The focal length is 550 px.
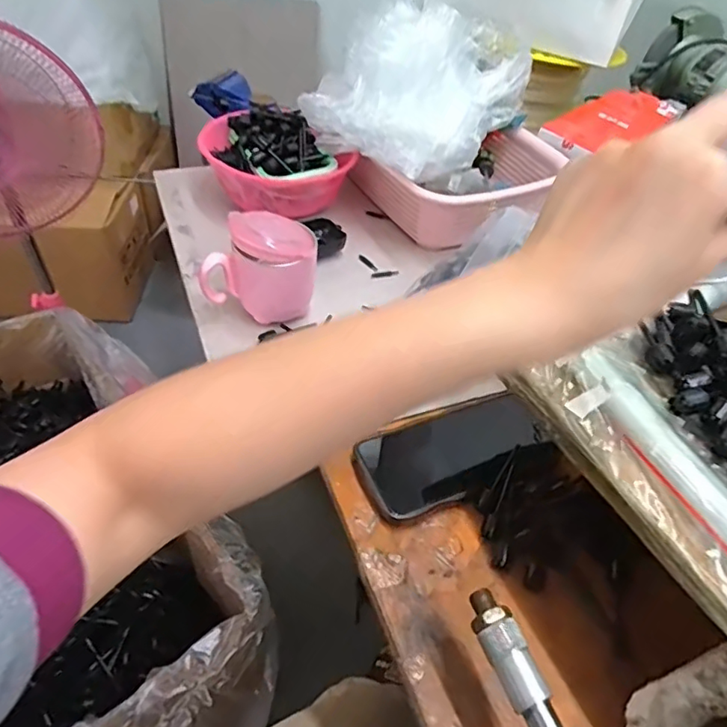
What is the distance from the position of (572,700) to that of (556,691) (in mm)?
10

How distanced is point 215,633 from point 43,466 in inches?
17.85

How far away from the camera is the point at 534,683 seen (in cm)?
28.6

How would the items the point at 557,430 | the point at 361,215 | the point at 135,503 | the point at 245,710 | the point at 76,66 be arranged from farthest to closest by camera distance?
the point at 76,66
the point at 361,215
the point at 245,710
the point at 557,430
the point at 135,503

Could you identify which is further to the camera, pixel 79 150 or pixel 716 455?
pixel 79 150

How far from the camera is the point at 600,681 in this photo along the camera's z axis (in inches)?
14.09

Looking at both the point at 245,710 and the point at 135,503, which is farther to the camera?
the point at 245,710

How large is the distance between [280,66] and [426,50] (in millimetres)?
1354

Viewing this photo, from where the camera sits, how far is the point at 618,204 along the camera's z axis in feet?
0.70

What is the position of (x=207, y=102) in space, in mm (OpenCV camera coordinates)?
(-222, -372, 785)

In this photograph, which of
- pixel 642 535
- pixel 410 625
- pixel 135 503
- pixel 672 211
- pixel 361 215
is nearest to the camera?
pixel 672 211

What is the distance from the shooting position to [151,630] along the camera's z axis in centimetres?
82.0

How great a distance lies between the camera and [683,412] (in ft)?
1.03

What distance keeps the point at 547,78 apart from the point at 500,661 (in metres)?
0.89

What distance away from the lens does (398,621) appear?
0.37m

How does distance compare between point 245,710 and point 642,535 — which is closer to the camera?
point 642,535

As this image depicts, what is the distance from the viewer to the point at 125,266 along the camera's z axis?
4.875 feet

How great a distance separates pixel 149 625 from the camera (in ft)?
2.70

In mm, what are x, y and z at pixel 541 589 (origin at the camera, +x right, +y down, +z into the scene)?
(127, 161, 394)

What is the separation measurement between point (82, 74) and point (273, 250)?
1.11m

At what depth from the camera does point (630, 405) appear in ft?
1.04

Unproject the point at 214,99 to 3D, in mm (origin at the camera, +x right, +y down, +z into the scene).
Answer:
(-212, -374, 784)

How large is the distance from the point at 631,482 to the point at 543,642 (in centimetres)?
14.8
